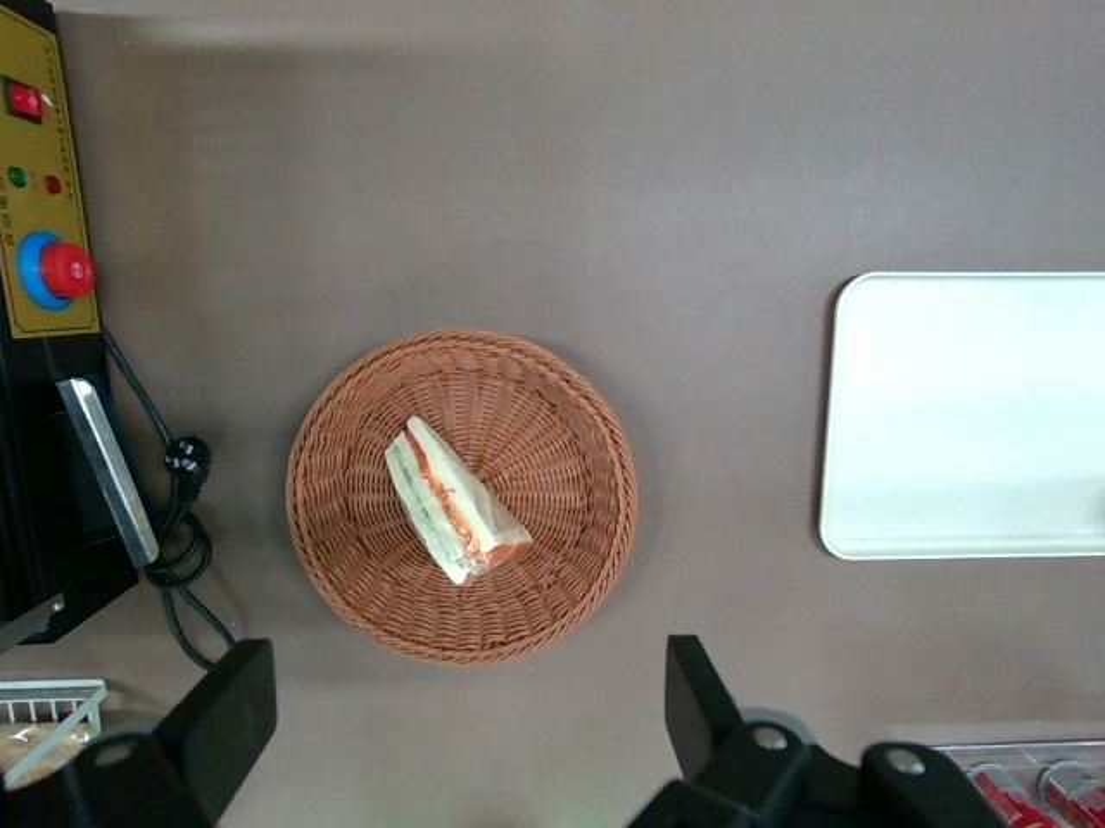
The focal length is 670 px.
To swap the sandwich and the red stop button @ 50,273, which way should someone at the camera slide the sandwich, left or right? Answer in JSON. -> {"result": "left"}
If I drag the red stop button @ 50,273 straight toward the sandwich, which way does it move in the image, right or left? Answer in JSON. -> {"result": "right"}
